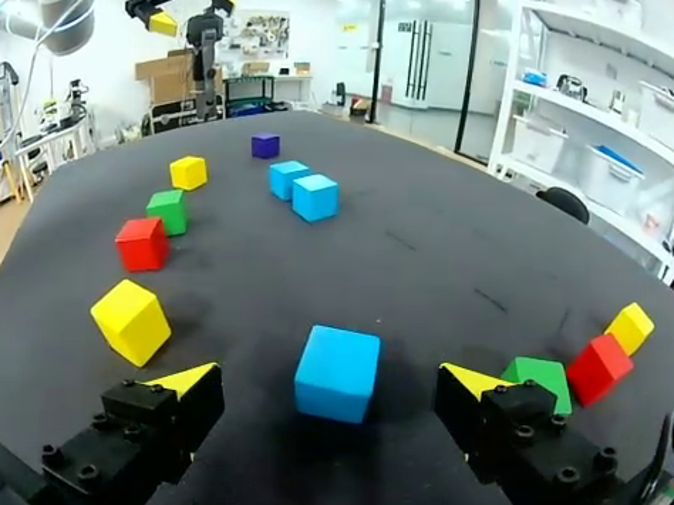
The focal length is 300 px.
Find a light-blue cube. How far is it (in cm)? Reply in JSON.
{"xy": [336, 373], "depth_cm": 10.9}
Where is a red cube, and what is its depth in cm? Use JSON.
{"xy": [142, 243], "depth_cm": 17.7}
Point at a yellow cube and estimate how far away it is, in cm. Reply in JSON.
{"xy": [127, 315], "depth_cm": 11.9}
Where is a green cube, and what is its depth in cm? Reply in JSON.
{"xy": [165, 205], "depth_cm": 21.3}
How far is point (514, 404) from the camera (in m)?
0.062
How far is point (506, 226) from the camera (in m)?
0.288
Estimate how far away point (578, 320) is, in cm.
17.7
